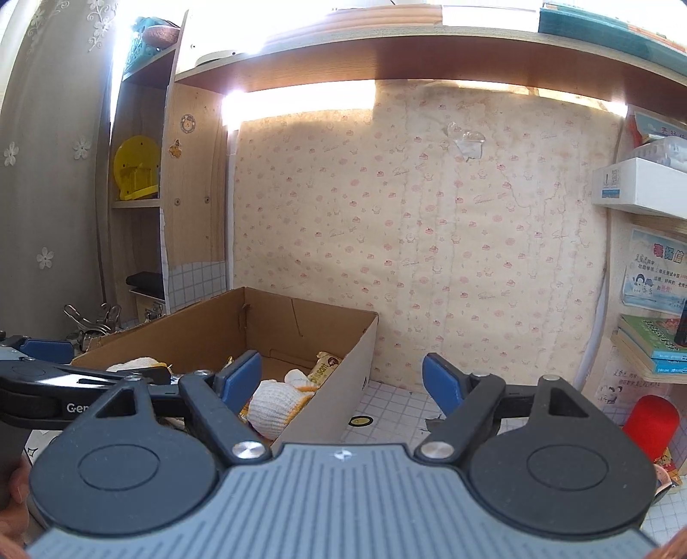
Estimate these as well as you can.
Q: depth from camera for the spot at [102, 256]
No need to be exact.
A: 50 cm.
Q: Depth to the spot at [492, 127], please. No need to be exact.
A: 33 cm.
Q: Could you estimate how much farther the spot at [79, 323] is from the camera than the spot at [427, 80]? No need to be exact.
A: 7 cm.
Q: Quick sanity check: the spot at [345, 11] more than 11 cm out from the camera?
A: Yes.
Q: Report the depth value at the spot at [135, 146]. No need to be exact.
A: 47 cm.
Q: Estimate the true distance between the spot at [79, 323] and the spot at [135, 146]. No need to be exact.
A: 34 cm.
Q: Is the spot at [238, 222] more than 20 cm from where the picture was taken?
A: Yes.
